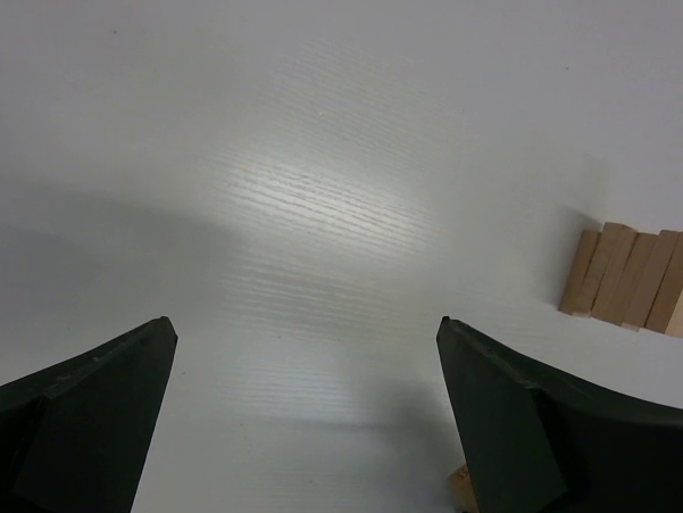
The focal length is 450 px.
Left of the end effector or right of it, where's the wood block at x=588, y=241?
Right.
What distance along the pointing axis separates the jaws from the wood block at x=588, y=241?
~177 millimetres.
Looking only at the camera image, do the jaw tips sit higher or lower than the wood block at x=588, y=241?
Lower.
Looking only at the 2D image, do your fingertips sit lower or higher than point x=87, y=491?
Higher.
